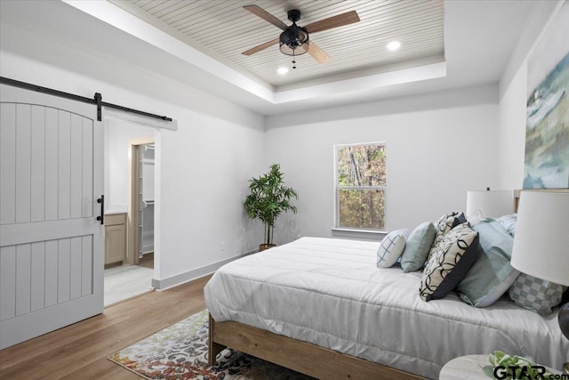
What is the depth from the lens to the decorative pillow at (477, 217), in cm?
263.2
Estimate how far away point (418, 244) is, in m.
2.11
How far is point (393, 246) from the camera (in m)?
2.19
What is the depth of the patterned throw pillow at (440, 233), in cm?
210.5
